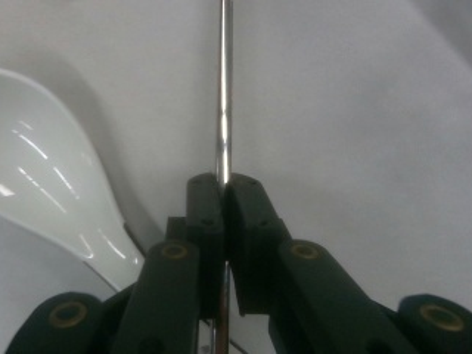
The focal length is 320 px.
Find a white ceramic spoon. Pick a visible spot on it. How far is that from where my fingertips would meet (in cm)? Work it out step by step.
Where the fingertips would meet: at (218, 195), depth ≈ 11.2 cm
White ceramic spoon: at (12, 148), depth ≈ 10.3 cm
Forward = object depth − fingertip depth = 10.3 − 11.2 = -0.9 cm
Right of the fingertips ≈ -6.7 cm
Down from the fingertips ≈ -1.6 cm
Total distance = √(forward² + right² + down²) = √((-0.9)² + (-6.7)² + (-1.6)²) = 6.9 cm
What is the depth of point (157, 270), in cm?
6.0
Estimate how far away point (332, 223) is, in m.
0.115
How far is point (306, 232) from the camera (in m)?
0.116
